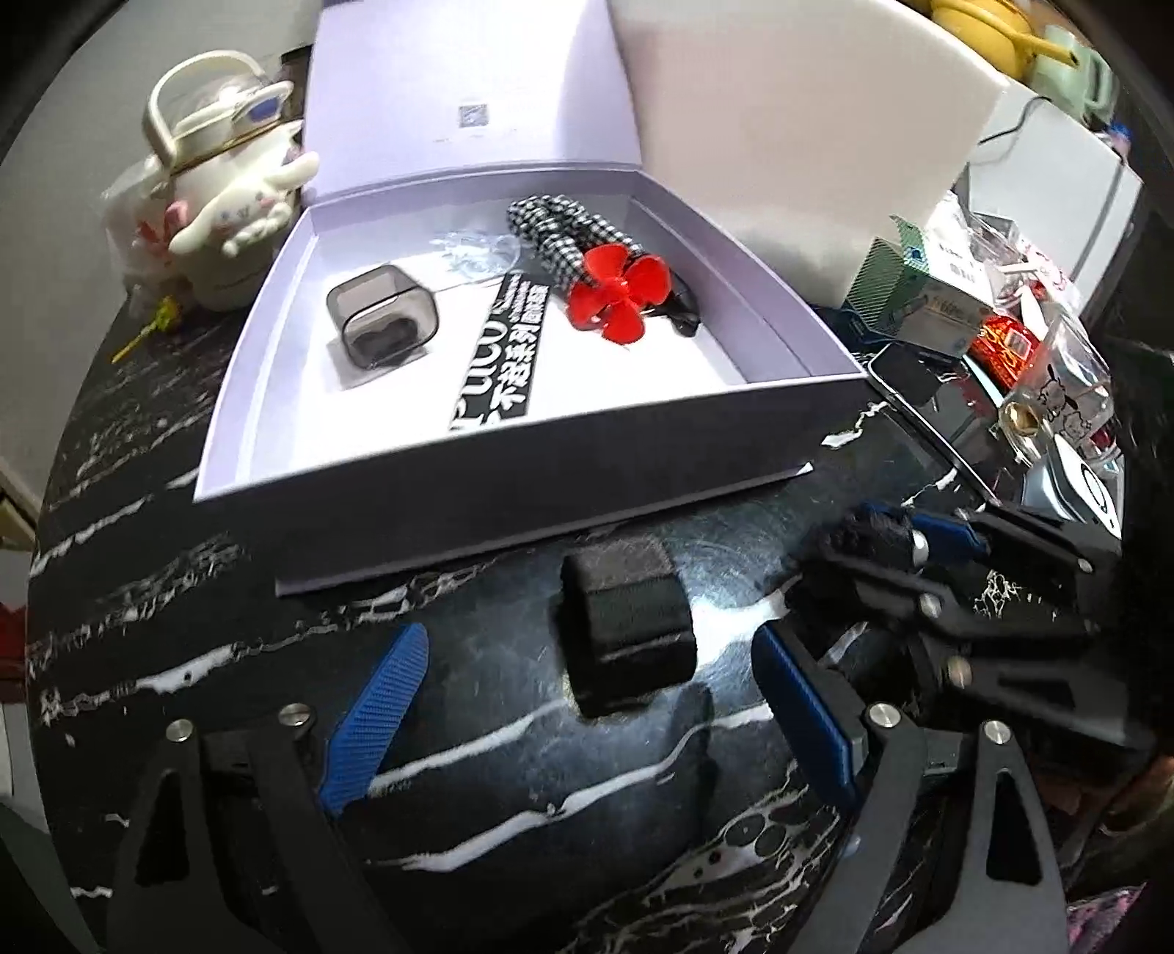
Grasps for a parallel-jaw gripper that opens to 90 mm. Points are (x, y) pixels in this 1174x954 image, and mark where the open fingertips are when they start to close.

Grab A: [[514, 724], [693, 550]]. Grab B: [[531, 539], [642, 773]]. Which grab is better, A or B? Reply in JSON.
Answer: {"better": "A", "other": "blocked"}

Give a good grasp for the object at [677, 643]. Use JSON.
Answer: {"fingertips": [[506, 635], [721, 631]]}

